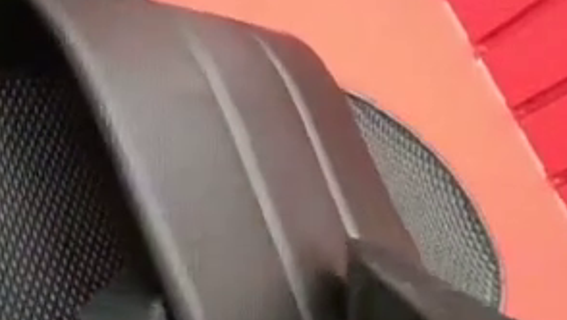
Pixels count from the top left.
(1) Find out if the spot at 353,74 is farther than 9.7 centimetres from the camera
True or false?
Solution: true
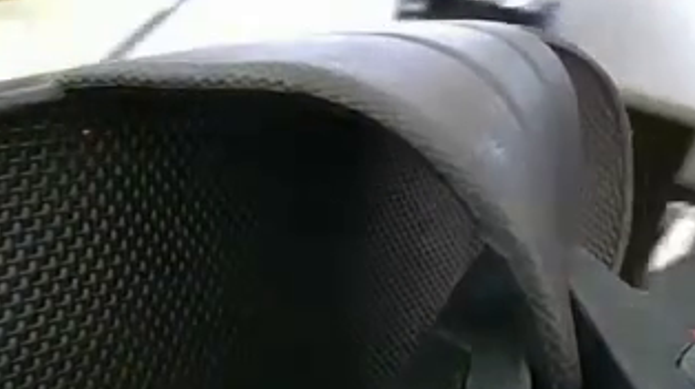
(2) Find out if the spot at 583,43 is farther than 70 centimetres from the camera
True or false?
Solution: true
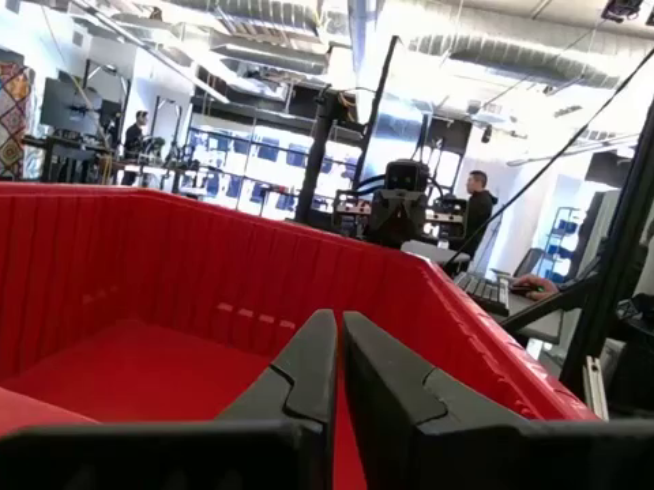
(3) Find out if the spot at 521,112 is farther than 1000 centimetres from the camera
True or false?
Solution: false
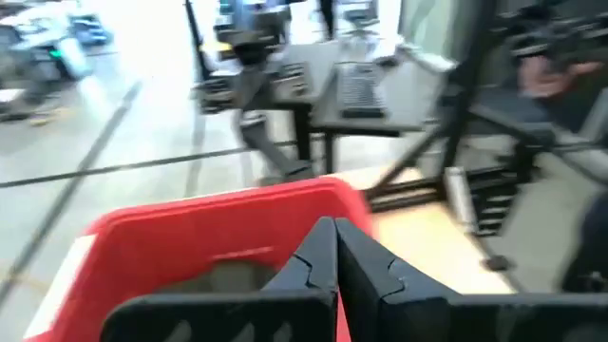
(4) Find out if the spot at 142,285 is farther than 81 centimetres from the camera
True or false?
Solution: false
